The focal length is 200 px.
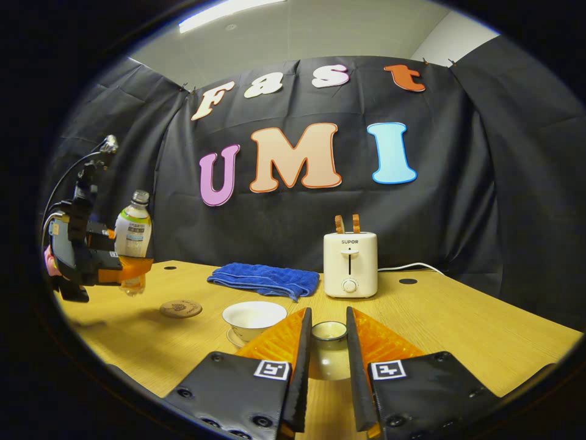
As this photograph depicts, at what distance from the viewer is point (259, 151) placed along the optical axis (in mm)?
799

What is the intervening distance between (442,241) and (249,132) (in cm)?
98.6

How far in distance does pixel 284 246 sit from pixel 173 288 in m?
0.482

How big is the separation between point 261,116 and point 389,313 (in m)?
1.008

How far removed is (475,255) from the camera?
481 millimetres

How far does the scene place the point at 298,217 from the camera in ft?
2.582

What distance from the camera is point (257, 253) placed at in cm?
86.0

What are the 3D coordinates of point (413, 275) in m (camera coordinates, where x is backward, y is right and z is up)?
(-0.544, 0.399, -0.217)

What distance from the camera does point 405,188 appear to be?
0.637 metres

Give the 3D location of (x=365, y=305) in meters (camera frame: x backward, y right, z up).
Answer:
(-0.370, 0.153, -0.215)

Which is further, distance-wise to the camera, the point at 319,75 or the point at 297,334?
the point at 319,75

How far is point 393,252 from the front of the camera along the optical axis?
2.106ft

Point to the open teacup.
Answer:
[254, 318]

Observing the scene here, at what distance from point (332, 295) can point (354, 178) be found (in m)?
0.502

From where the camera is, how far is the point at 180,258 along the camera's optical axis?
3.064 ft

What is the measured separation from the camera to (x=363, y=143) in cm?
70.5

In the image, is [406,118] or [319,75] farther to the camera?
[319,75]

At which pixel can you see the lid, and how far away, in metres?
[328, 331], 0.114 metres

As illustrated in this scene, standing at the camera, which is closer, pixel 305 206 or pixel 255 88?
pixel 305 206
